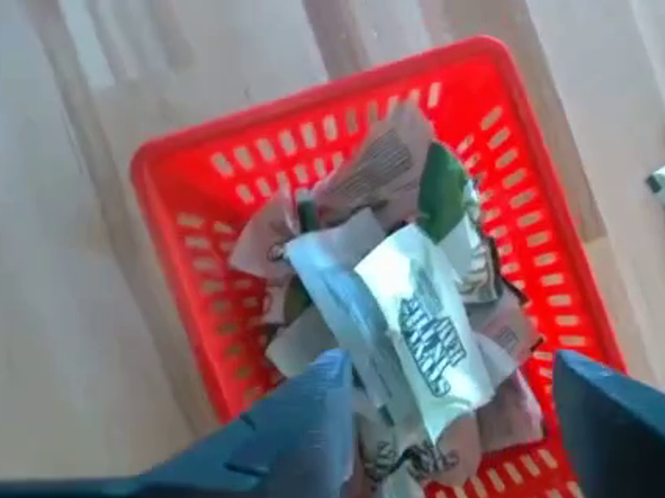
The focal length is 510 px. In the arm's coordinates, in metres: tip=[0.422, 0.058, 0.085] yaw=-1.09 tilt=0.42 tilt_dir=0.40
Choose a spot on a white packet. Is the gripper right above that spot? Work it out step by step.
White packet: at (407, 273)
Where the gripper would land: (438, 354)
Offset right in the picture ≈ -0.009 m
Offset up in the picture ≈ 0.023 m
Picture right, in the arm's axes = (cos(yaw), sin(yaw)) = (cos(-1.09), sin(-1.09)) = (0.462, -0.887)
Picture up, in the arm's axes = (-sin(yaw), cos(yaw)) = (0.887, 0.462)
Move = offset right × picture right + offset up × picture up = -0.009 × (0.462, -0.887) + 0.023 × (0.887, 0.462) = (0.016, 0.019) m
New position = tip + move = (0.422, 0.058) + (0.016, 0.019) = (0.438, 0.077) m
Length of the move = √(0.016² + 0.019²) = 0.025 m
Lined up (within 0.02 m)? 0.025 ≥ 0.02, so no
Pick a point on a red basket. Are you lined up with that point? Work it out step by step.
Red basket: at (208, 171)
Where the gripper would land: (438, 354)
Offset right in the picture ≈ -0.070 m
Offset up in the picture ≈ 0.054 m
Picture right, in the arm's axes = (cos(yaw), sin(yaw)) = (cos(-1.09), sin(-1.09)) = (0.462, -0.887)
Picture up, in the arm's axes = (-sin(yaw), cos(yaw)) = (0.887, 0.462)
Move = offset right × picture right + offset up × picture up = -0.070 × (0.462, -0.887) + 0.054 × (0.887, 0.462) = (0.016, 0.087) m
New position = tip + move = (0.422, 0.058) + (0.016, 0.087) = (0.438, 0.145) m
Length of the move = √(0.016² + 0.087²) = 0.088 m
Lined up (within 0.02 m)? 0.088 ≥ 0.02, so no
